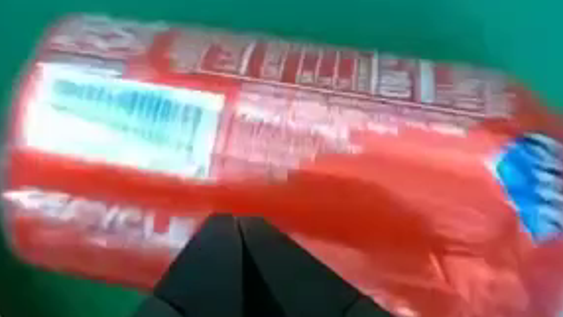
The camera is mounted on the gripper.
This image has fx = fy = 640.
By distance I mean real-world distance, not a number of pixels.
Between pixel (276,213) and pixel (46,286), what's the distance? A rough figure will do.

116mm.

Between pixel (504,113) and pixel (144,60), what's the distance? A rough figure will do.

69mm.

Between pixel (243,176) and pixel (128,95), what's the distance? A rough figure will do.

28mm.

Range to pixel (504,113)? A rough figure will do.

126mm.

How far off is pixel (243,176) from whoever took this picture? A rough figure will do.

121mm.

